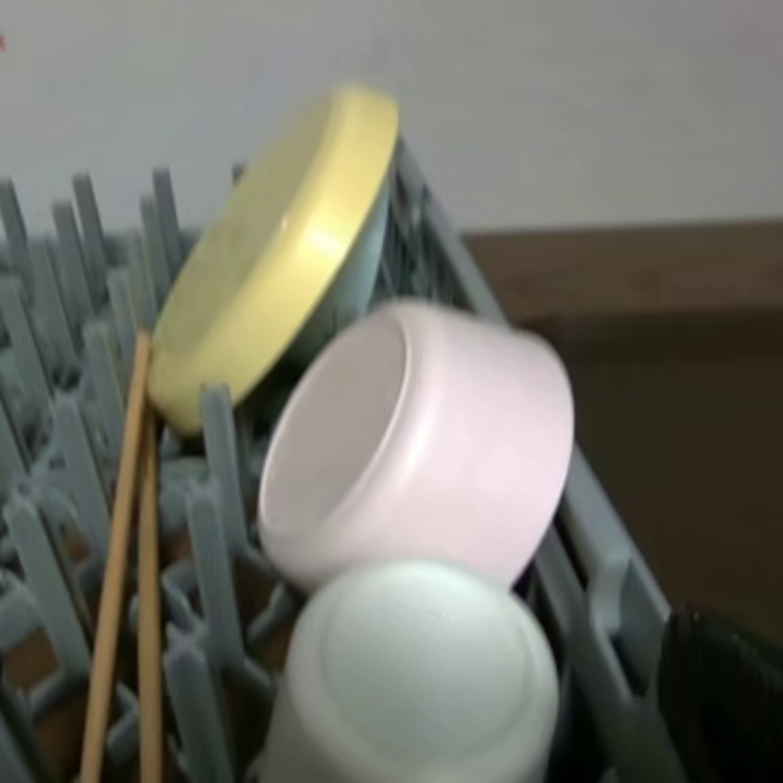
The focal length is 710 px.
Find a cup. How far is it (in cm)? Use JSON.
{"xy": [412, 662], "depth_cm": 14.8}
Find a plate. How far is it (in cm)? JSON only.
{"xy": [272, 251], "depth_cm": 26.0}
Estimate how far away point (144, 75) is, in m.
0.53
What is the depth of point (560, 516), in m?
0.21
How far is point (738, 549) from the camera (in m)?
0.30
